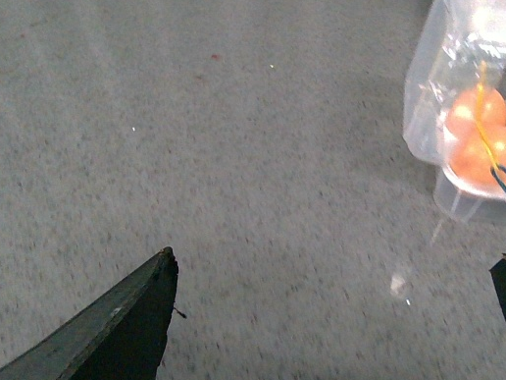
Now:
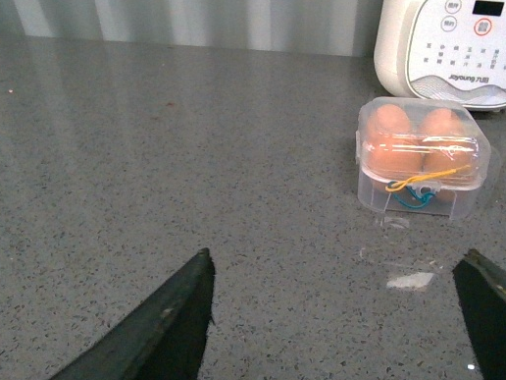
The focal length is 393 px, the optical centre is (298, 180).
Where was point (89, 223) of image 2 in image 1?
[135, 225]
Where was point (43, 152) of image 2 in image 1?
[83, 124]
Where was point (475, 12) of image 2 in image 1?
out of view
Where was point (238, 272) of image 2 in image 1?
[299, 301]
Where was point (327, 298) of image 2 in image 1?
[400, 345]
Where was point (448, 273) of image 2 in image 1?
out of view
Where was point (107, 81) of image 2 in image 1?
[145, 22]
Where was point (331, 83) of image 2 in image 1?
[398, 25]
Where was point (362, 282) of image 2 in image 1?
[441, 323]
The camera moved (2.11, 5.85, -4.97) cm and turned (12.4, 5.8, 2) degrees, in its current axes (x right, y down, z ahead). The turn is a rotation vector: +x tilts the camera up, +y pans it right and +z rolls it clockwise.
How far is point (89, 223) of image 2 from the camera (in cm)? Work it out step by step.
Same point in image 1: (135, 225)
Lens distortion: small
Without the rotation = (135, 225) rotated by (-12.4, -5.8, -2) degrees = (79, 327)
Parallax in y = 327 − 223 = 104 px
Pixels from centre = 327 − 180 = 147 px
Depth = (focal length × move down − pixels from centre × move ahead) / parallax = (393 × 5.85 − 147 × (-4.97)) / 104 = (2299.05 − (-730.59)) / 104 = 3029.64 / 104 = 29.1 cm
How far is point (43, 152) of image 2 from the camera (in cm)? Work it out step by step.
Same point in image 1: (83, 124)
Lens distortion: small
Without the rotation = (83, 124) rotated by (-12.4, -5.8, -2) degrees = (29, 217)
Parallax in y = 217 − 152 = 65 px
Pixels from centre = 217 − 180 = 37 px
Depth = (focal length × move down − pixels from centre × move ahead) / parallax = (393 × 5.85 − 37 × (-4.97)) / 65 = (2299.05 − (-183.89)) / 65 = 2482.94 / 65 = 38.2 cm
